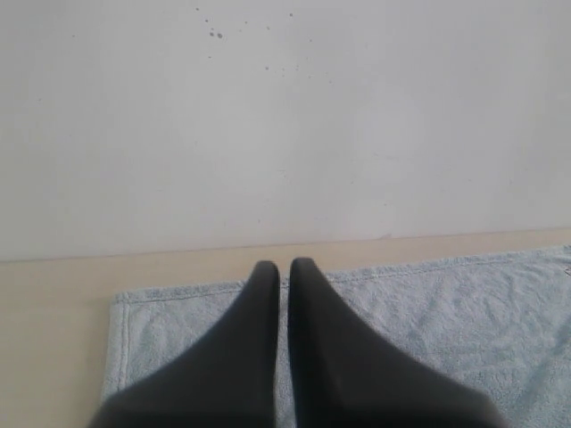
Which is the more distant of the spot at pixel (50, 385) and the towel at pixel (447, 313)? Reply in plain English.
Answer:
The towel at pixel (447, 313).
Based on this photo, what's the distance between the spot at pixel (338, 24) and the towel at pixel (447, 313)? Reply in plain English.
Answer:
Somewhere around 0.409 metres.
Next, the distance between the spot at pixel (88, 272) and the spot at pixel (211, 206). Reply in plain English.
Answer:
Around 0.191 metres, point to point.
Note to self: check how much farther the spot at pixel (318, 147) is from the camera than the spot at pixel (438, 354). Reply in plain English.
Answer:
Looks like 0.131 metres.
